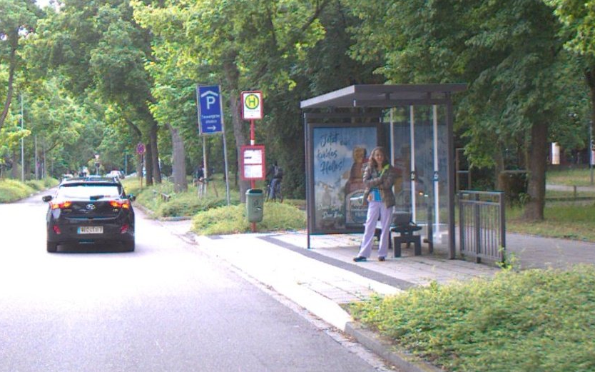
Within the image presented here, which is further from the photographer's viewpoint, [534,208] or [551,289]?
[534,208]

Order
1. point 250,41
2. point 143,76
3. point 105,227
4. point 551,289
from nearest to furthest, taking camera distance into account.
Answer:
point 551,289
point 105,227
point 250,41
point 143,76

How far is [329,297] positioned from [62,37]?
39.9 meters

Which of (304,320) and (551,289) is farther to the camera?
(304,320)

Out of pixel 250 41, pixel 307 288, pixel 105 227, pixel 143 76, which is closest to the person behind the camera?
pixel 307 288

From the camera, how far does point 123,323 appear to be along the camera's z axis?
11662 millimetres

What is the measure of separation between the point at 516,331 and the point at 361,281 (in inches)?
243

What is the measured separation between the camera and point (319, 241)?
70.7ft

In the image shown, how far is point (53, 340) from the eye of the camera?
34.4ft

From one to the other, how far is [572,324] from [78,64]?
46602mm

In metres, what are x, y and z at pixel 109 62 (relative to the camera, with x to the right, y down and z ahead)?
(-7.79, -4.86, 47.15)

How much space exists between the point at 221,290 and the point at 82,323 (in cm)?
353

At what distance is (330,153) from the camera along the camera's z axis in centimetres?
2039

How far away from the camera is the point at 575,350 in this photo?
6938 mm

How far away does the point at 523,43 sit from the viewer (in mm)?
24278

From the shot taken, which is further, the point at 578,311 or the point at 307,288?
the point at 307,288

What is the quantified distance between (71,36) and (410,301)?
4147cm

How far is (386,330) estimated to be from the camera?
1051 centimetres

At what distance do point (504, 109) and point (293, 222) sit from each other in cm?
535

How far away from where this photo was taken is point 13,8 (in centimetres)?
6625

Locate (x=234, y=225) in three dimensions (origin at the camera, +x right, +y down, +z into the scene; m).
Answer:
(-1.47, 0.87, 26.54)

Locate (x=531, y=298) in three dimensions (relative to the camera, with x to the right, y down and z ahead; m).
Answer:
(1.67, 0.77, 8.40)

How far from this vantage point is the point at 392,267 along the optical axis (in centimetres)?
1568
